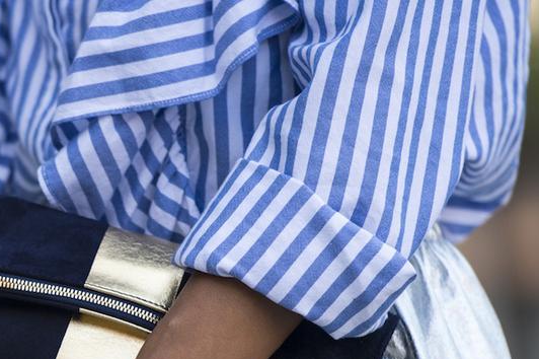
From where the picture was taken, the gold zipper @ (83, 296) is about 105.3 centimetres away.
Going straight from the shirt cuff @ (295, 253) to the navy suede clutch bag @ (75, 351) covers 13.6 centimetres.
